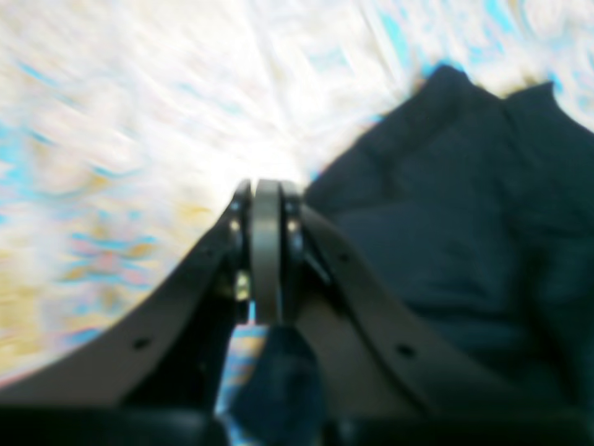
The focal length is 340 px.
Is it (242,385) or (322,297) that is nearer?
(322,297)

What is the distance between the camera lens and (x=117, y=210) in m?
0.21

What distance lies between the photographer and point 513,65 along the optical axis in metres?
0.24

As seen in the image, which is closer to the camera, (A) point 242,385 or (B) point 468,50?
(A) point 242,385

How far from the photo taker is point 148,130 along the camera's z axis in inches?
8.69

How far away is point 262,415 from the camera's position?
0.19 m

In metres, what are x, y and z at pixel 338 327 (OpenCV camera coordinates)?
(0.009, 0.022, 0.073)

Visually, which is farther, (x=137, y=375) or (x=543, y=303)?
(x=543, y=303)

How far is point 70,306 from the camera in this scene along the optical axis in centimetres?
19.4

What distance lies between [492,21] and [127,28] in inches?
10.25

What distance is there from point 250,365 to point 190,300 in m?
0.14

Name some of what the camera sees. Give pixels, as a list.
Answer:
- t-shirt [492,247]

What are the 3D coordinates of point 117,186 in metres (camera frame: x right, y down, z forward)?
(-0.117, -0.024, 0.212)

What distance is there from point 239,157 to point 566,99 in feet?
0.71

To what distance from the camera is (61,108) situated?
22.3cm

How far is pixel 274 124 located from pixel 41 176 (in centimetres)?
15.9

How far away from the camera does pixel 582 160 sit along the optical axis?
24.1 centimetres

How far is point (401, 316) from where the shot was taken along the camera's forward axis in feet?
0.21
